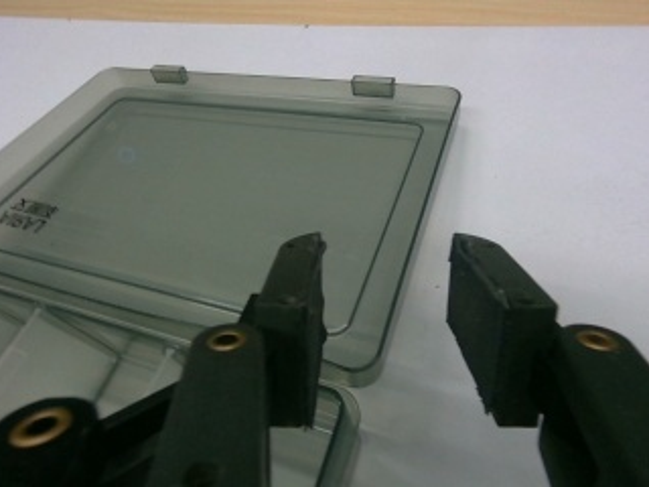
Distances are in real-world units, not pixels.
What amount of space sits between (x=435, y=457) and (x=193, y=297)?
0.341 ft

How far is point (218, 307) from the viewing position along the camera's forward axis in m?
0.169

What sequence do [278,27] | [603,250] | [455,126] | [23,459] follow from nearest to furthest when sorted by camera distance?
[23,459], [603,250], [455,126], [278,27]

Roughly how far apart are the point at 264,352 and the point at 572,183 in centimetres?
15.0

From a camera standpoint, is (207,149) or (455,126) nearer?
(455,126)

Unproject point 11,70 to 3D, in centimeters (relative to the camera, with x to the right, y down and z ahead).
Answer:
(-21.5, -12.0, 31.5)

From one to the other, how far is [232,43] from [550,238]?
0.221 m

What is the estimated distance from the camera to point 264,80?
24.5cm

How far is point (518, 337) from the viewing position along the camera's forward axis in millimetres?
70

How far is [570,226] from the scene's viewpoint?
0.513 ft

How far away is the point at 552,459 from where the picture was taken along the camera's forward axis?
64 mm

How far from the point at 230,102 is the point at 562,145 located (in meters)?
0.166

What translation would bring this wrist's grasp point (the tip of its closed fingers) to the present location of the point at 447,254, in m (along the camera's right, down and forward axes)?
(0.030, -0.002, 0.050)

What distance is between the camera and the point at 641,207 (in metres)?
0.154

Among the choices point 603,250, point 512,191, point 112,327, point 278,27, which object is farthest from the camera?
point 278,27

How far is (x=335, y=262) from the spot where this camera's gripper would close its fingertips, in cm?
5.9

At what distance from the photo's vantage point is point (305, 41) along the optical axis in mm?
261

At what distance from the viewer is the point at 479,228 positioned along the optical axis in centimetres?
16.5

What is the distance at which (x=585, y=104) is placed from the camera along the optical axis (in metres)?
0.187

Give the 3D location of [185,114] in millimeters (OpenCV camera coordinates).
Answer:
(-75, -70, 243)

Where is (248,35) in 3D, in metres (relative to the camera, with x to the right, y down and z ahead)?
(-0.047, -0.130, 0.278)

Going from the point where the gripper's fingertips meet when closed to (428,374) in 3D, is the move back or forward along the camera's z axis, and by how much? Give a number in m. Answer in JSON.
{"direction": "forward", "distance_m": 0.027}

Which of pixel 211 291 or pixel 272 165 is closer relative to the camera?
pixel 211 291

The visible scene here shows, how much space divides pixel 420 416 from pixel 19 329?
0.158 m

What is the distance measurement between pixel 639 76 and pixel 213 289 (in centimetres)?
20.7

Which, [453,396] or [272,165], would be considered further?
[272,165]

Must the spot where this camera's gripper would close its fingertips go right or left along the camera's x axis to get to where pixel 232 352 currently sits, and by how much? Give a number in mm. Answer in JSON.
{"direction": "left", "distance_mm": 29}
